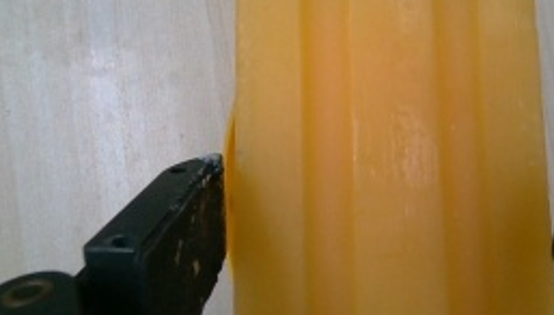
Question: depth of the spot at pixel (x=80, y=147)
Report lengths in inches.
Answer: About 8 in

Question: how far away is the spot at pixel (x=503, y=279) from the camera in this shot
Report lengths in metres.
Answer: About 0.08 m

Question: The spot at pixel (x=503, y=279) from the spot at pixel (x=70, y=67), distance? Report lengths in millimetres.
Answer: About 179 mm

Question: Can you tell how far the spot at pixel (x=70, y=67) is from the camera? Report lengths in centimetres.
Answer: About 20 cm

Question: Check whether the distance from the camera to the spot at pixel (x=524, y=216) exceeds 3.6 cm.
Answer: Yes

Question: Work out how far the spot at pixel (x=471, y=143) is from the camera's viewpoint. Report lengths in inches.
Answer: About 4 in

